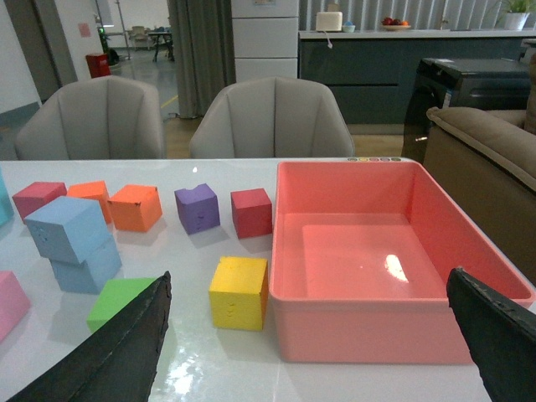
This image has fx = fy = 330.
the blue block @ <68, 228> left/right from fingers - 251 millimeters left.
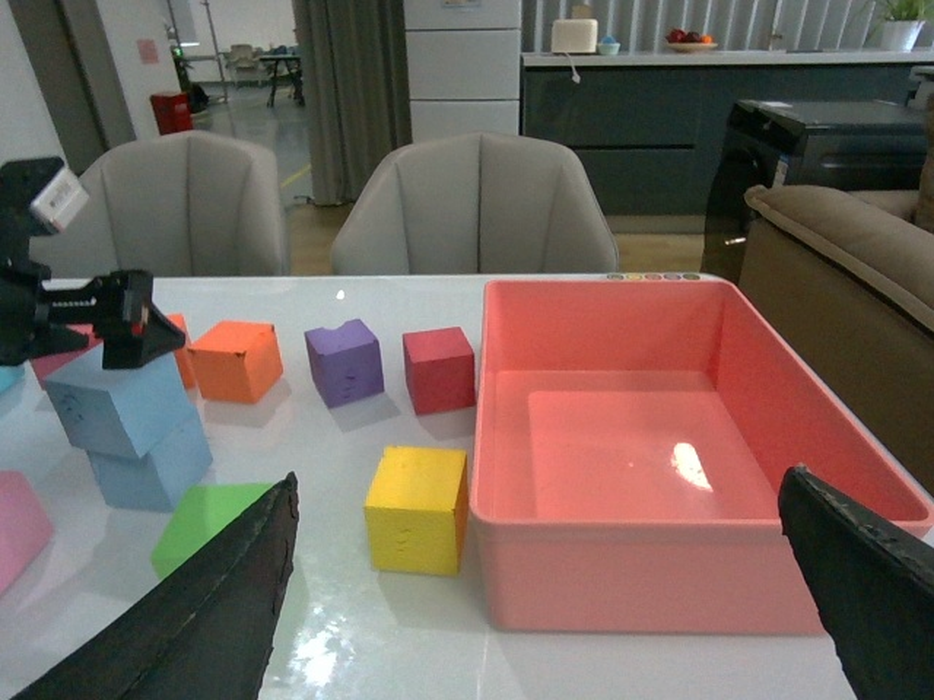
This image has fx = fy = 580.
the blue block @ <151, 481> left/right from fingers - 250 millimeters left.
